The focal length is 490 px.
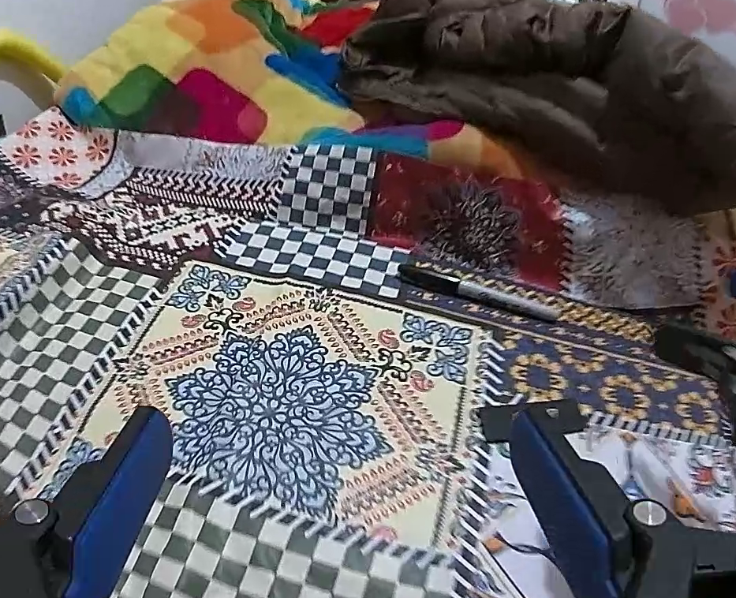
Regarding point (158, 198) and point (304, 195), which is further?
point (158, 198)

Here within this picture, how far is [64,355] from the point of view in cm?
28.9

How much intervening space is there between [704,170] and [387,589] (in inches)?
16.46

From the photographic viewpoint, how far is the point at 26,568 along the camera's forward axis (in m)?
0.05

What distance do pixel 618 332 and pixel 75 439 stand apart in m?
0.41

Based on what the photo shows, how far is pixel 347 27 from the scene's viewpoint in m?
0.73

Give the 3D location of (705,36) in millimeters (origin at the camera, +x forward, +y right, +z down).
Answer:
(1538, 1540, -1147)

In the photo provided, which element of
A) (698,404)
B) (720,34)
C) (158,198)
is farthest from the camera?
(720,34)

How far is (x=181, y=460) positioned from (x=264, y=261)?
184mm

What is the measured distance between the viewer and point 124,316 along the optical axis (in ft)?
1.06

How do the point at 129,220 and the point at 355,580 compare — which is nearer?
the point at 355,580

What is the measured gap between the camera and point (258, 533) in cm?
22.6

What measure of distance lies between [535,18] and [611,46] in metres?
0.09

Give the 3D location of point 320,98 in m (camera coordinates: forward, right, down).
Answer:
(0.590, -0.059, -0.260)

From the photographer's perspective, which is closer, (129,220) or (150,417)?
(150,417)

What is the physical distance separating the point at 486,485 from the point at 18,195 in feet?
1.88

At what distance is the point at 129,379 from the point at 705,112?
0.49m

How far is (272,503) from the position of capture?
24.1cm

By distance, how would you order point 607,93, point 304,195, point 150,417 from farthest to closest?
1. point 304,195
2. point 607,93
3. point 150,417

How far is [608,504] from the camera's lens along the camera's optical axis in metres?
0.07

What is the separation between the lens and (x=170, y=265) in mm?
371

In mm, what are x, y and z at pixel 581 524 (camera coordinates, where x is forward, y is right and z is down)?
(74, 39, 40)

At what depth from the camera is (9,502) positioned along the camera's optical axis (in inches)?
8.02
